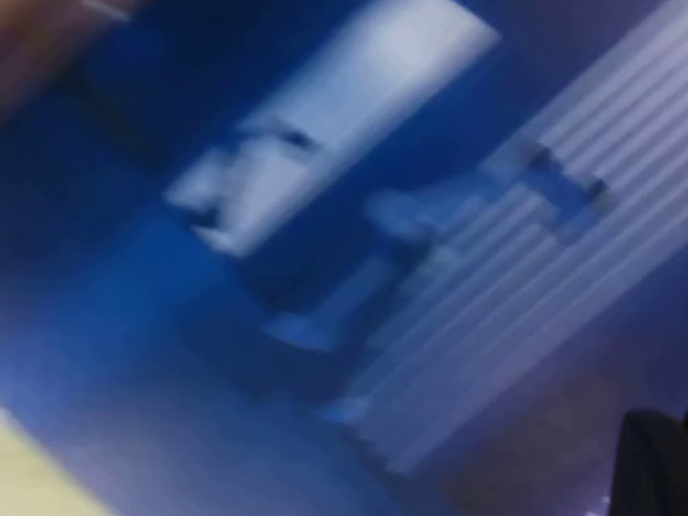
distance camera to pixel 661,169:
195mm
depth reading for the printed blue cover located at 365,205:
190mm
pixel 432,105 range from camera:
186mm
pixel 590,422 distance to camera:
207mm
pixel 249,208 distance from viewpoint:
188mm
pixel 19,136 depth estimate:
181mm
